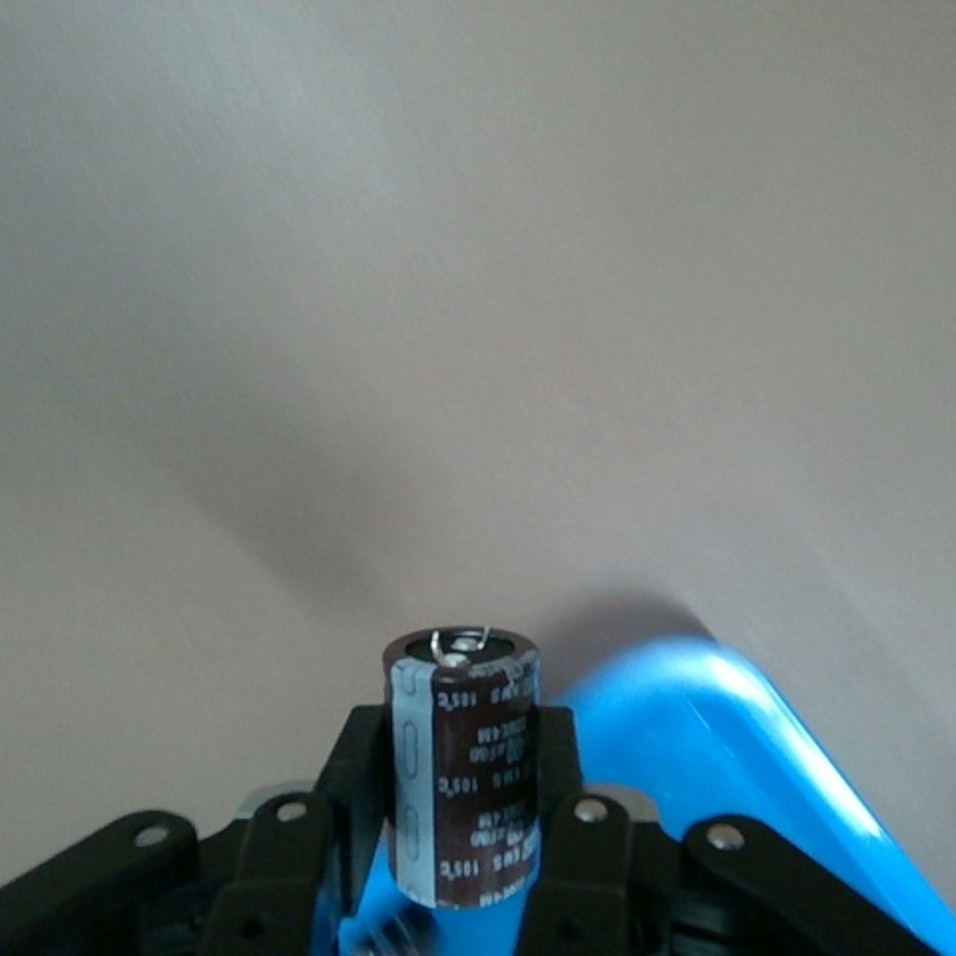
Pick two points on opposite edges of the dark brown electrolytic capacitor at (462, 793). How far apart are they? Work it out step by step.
Actual size ≈ 5.1 cm
Edges: (462, 628), (462, 909)
Size in the image = 909 − 628 = 281 px
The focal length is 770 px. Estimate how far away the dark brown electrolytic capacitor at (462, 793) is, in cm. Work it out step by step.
Distance = focal length × actual size / size in the image = 770 × 5.1 / 281 = 14.0 cm
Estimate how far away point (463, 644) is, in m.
0.150
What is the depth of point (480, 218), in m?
0.244
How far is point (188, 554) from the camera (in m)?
0.249
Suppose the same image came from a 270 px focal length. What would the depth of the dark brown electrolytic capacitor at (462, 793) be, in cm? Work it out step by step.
Distance = focal length × actual size / size in the image = 270 × 5.1 / 281 = 4.9 cm
